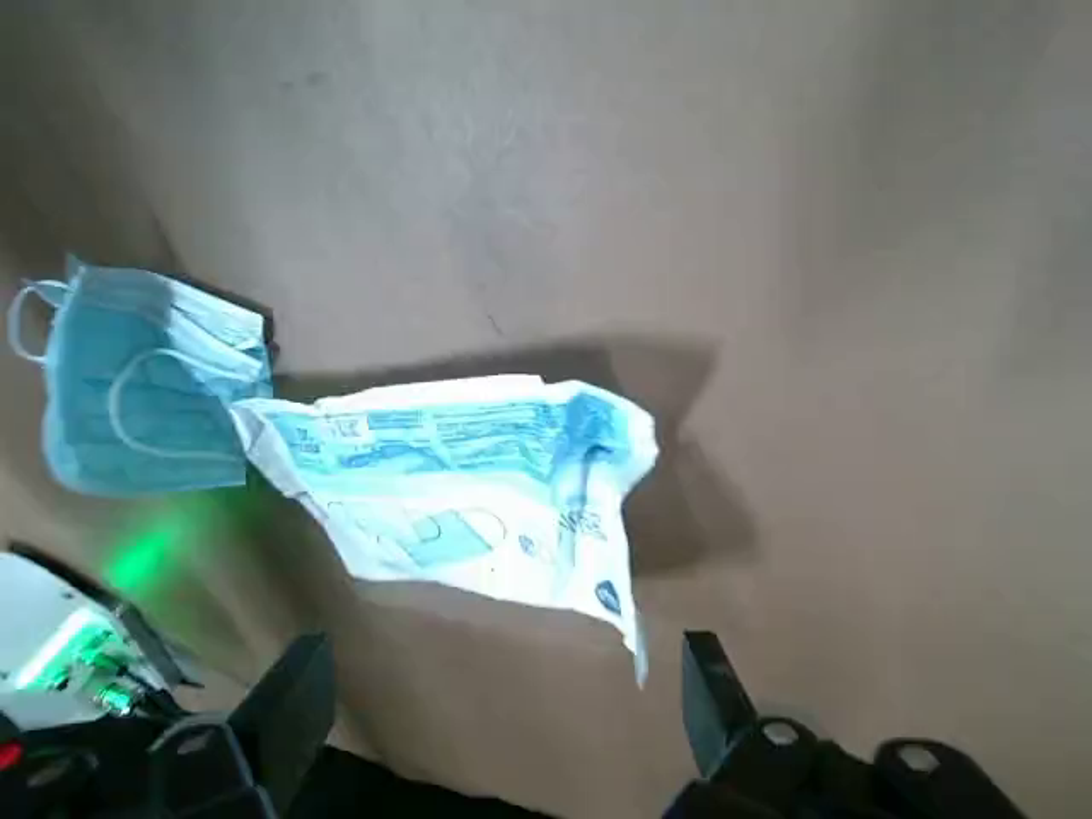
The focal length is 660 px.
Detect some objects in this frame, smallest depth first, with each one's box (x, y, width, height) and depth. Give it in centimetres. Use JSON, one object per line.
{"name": "white plastic package", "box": [232, 375, 425, 307], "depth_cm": 28.8}
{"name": "blue face mask", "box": [9, 259, 262, 238], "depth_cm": 31.0}

